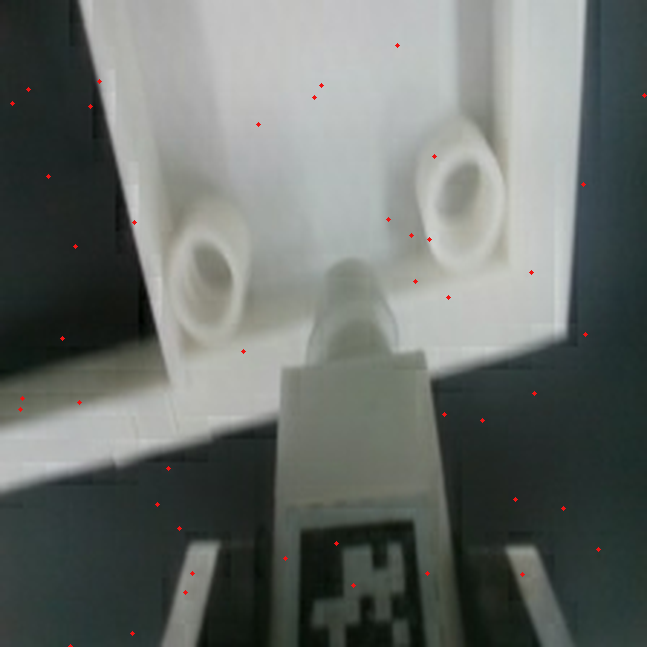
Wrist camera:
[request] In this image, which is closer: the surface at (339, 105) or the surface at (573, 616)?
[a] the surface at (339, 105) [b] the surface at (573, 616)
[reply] a
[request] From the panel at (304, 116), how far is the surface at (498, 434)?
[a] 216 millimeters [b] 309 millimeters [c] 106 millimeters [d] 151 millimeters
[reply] d
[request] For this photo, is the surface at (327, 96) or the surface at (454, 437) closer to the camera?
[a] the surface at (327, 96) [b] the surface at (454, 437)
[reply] a
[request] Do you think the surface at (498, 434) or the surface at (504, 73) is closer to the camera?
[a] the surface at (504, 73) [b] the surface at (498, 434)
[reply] a
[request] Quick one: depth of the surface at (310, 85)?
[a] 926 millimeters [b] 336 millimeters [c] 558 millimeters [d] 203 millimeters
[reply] d
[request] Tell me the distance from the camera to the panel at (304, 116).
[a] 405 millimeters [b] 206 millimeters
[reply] b
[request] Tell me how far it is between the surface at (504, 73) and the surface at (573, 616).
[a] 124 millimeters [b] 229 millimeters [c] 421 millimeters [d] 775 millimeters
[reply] b
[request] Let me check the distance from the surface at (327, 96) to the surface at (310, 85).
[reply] 8 millimeters
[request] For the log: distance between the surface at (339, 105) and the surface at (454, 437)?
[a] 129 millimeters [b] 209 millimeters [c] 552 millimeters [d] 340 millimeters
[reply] a
